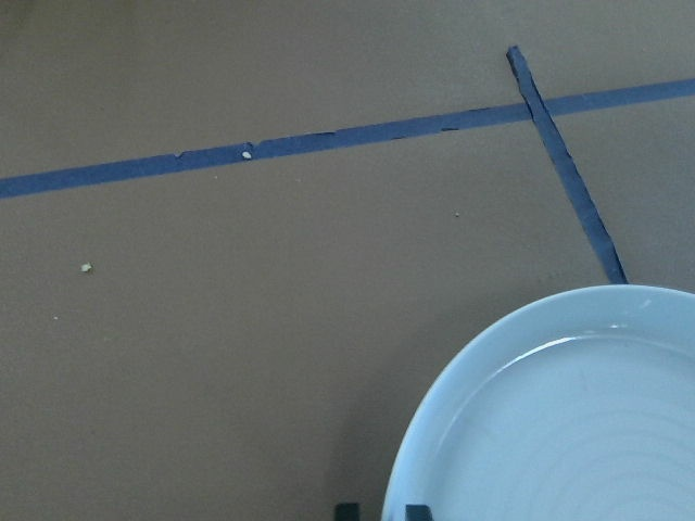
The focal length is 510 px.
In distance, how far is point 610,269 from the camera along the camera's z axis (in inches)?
8.28

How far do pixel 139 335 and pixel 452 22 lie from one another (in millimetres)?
215

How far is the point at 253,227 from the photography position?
0.683ft

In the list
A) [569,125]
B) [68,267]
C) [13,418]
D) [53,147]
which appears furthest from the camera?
[569,125]

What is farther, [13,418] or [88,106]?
[88,106]

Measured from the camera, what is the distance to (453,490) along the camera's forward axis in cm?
16.3

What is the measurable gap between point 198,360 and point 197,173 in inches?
3.21

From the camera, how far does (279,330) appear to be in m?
0.192

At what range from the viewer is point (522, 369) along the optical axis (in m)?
0.178

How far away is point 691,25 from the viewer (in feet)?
0.899

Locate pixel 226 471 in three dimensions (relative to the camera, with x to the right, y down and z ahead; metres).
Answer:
(-0.041, 0.071, 0.171)

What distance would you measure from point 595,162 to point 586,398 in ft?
0.372

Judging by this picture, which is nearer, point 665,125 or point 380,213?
point 380,213

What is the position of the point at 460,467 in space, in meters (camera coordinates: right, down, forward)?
(0.037, 0.067, 0.166)

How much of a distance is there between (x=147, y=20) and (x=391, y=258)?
0.173 metres

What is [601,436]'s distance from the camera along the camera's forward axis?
0.567 ft

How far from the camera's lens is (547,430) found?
17.2 centimetres

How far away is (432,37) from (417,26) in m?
0.010

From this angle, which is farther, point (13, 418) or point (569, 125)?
point (569, 125)

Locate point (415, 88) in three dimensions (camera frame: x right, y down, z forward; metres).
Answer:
(0.032, -0.084, 0.243)

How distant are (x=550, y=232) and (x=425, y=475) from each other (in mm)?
115

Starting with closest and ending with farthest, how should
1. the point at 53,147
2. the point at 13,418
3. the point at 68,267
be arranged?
the point at 13,418 → the point at 68,267 → the point at 53,147

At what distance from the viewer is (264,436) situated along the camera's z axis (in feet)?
0.578
